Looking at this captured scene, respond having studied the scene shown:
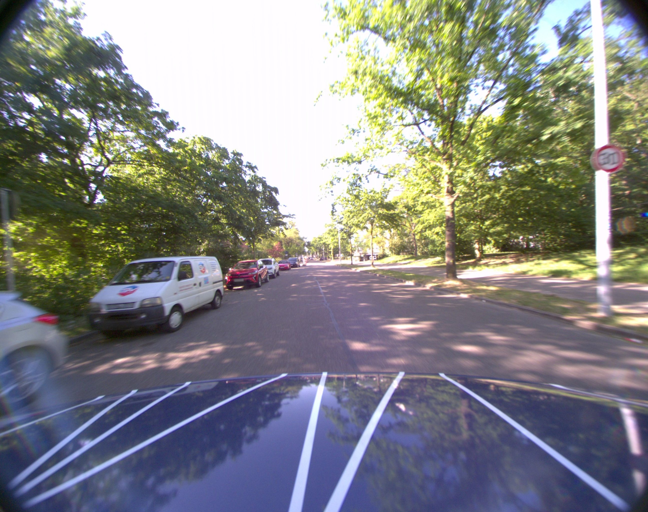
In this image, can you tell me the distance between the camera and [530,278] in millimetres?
11414

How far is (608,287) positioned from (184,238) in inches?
691

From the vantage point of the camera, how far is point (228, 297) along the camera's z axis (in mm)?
10604

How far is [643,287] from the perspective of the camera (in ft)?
25.2

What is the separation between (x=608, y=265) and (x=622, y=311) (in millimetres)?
7531

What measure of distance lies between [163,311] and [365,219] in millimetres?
17823

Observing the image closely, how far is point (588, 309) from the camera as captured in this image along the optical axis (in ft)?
19.3

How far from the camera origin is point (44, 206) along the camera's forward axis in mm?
5572

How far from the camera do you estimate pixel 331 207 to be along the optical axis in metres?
17.1

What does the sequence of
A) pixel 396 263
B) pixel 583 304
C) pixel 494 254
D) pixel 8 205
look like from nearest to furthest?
1. pixel 8 205
2. pixel 583 304
3. pixel 494 254
4. pixel 396 263

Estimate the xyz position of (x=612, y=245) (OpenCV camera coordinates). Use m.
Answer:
(19.12, -0.85, 15.13)

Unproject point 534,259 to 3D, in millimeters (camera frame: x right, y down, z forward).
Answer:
(14300, 95, 15529)

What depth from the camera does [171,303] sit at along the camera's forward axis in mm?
5185

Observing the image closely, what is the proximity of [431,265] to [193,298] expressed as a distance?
71.4 ft

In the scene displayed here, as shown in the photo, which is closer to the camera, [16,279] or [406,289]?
[16,279]

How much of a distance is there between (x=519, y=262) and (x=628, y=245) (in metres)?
5.67

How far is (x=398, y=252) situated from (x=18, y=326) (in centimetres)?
4421

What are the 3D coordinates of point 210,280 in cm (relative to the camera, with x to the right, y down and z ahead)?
(-362, 70, 720)

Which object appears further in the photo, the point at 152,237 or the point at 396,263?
the point at 396,263

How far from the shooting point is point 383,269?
78.4 ft

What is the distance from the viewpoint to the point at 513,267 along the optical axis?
572 inches

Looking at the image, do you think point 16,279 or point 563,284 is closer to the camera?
point 16,279

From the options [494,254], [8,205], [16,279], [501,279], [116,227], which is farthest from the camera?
[494,254]
